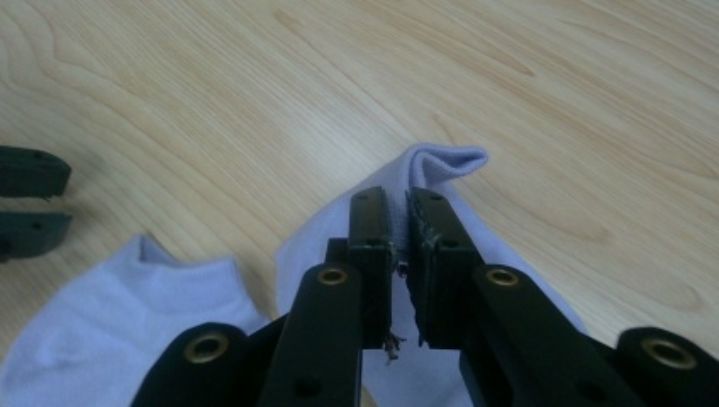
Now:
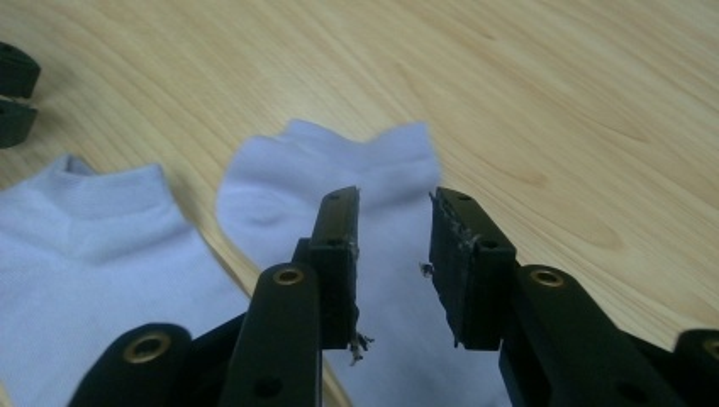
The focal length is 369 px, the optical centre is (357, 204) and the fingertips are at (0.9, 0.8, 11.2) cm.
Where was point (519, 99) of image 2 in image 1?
[569, 142]
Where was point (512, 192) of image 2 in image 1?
[574, 252]
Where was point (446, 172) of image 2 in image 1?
[500, 234]
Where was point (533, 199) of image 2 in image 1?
[598, 258]
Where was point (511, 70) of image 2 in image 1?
[556, 109]
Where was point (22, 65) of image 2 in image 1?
[52, 169]
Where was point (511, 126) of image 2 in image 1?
[564, 175]
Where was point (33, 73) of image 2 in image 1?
[64, 175]
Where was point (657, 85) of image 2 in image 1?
out of view
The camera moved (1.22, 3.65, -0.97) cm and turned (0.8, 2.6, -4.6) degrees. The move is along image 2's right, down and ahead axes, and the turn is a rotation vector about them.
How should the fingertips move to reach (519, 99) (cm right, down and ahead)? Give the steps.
In image 1: (569, 142)
Lens distortion: small
Corrected for the turn = (569, 142) rotated by (-0.8, -2.6, 4.6) degrees = (551, 165)
Parallax in y = 165 - 99 = 66 px
Pixels from centre = 165 - 204 = -39 px
Depth = (focal length * move down - pixels from centre * move ahead) / parallax = (369 * 3.65 - (-39) * (-0.97)) / 66 = (1346.85 - 37.83) / 66 = 1309.02 / 66 = 19.8 cm
Right of the camera = (x - centre x) * depth / focal length = (519 - 357) * 19.8 / 369 = 8.7 cm
Down from the camera = (y - centre y) * depth / focal length = (99 - 204) * 19.8 / 369 = -5.6 cm
Offset = (right, down, depth) - fingertips = (8.7, -5.6, 19.8) - (0.9, 0.8, 11.2) = (7.8, -6.4, 8.6) cm
Between the fingers? no
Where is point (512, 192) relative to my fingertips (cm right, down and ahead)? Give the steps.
In image 1: (574, 252)
Lens distortion: small
Corrected for the turn = (574, 252) rotated by (-0.8, -2.6, 4.6) degrees = (548, 272)
Parallax in y = 272 - 192 = 80 px
Pixels from centre = 272 - 204 = 68 px
Depth = (focal length * move down - pixels from centre * move ahead) / parallax = (369 * 3.65 - 68 * (-0.97)) / 80 = (1346.85 - (-65.96)) / 80 = 1412.81 / 80 = 17.7 cm
Right of the camera = (x - centre x) * depth / focal length = (512 - 357) * 17.7 / 369 = 7.4 cm
Down from the camera = (y - centre y) * depth / focal length = (192 - 204) * 17.7 / 369 = -0.6 cm
Offset = (right, down, depth) - fingertips = (7.4, -0.6, 17.7) - (0.9, 0.8, 11.2) = (6.5, -1.4, 6.5) cm
Between the fingers? no
